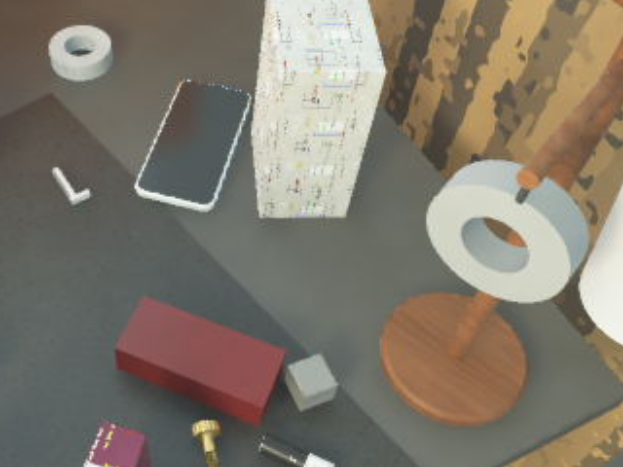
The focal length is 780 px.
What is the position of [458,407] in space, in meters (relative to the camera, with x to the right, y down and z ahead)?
(0.101, 0.122, 0.578)

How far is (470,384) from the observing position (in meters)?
0.590

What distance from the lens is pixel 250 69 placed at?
0.780 m

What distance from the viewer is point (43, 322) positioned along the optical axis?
581 millimetres

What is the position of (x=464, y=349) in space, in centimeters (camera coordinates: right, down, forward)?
(10.7, 8.2, 58.6)

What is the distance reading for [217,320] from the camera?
1.983 ft

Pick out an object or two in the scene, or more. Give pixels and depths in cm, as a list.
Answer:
- phone (193, 146): 69.6 cm

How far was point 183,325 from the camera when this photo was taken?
1.840ft

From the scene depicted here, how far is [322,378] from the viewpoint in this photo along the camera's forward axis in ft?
1.836

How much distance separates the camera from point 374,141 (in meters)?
0.743

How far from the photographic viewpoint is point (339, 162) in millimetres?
624
